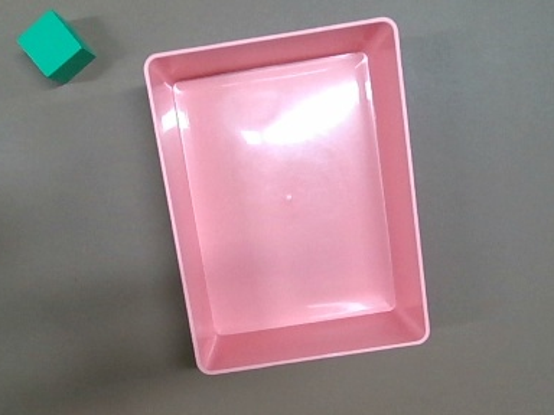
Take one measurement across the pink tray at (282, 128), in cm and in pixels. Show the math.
True size ≈ 32.5 cm
Edge pixels: (269, 37), (318, 356)
Size in the image = sqrt((318 - 269)^2 + (356 - 37)^2) = 323 px
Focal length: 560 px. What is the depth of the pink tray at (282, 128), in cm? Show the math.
Depth = focal length * true size / size in the image = 560 * 32.5 / 323 = 56.3 cm
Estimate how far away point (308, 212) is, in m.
0.643
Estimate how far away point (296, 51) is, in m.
0.574
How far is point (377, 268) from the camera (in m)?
0.655
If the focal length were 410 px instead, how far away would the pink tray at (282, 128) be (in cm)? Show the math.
Depth = focal length * true size / size in the image = 410 * 32.5 / 323 = 41.3 cm
